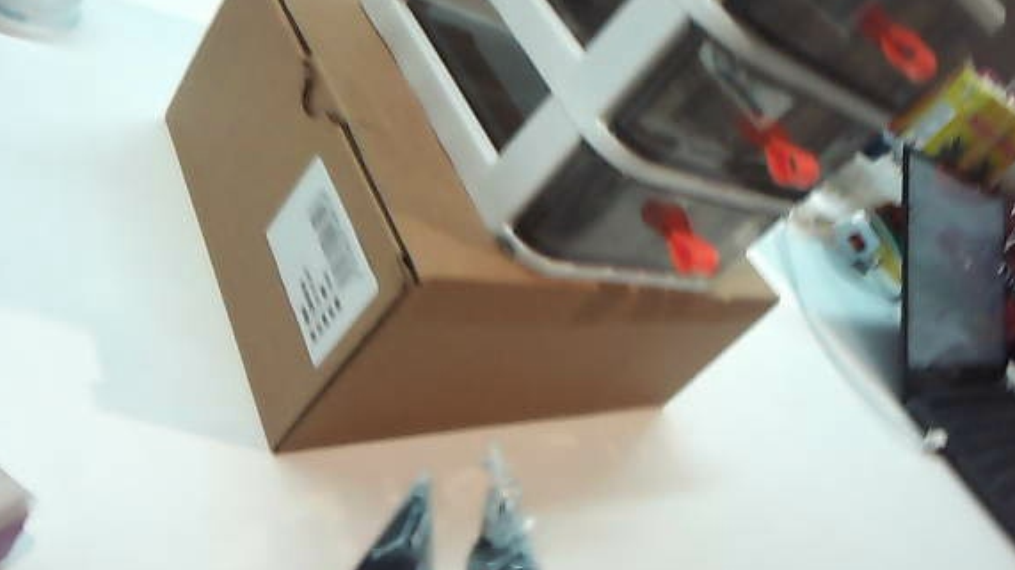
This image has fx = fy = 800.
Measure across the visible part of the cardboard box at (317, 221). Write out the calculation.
True span ~ 23.3 cm
Edges: (168, 116), (588, 411)
Span in pixels = sqrt((588 - 168)**2 + (411 - 116)**2) = 513 px
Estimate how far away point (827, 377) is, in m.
0.62
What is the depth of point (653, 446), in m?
0.41
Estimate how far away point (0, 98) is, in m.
0.31
